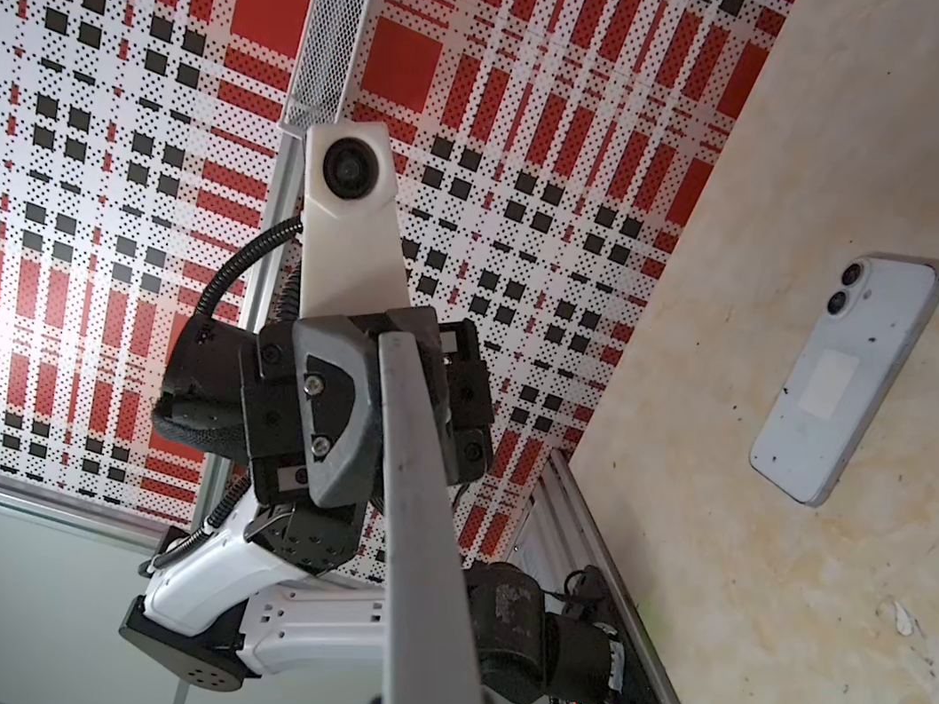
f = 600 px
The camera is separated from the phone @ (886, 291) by 14.2 in.
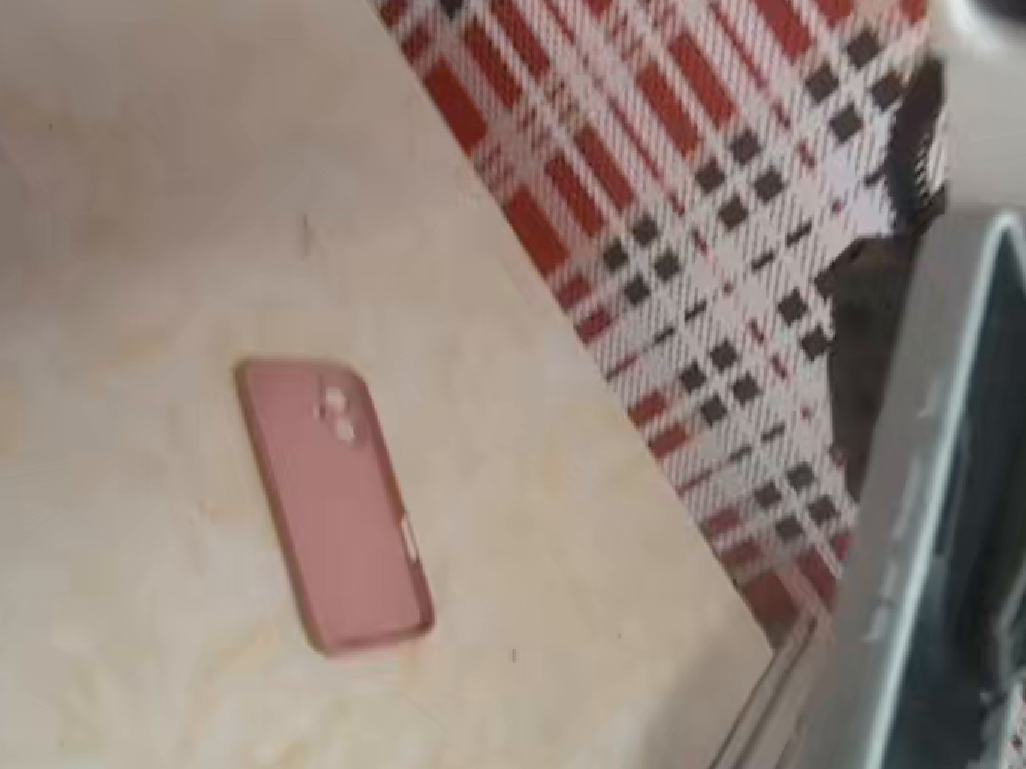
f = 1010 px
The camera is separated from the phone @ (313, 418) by 21.3 in.
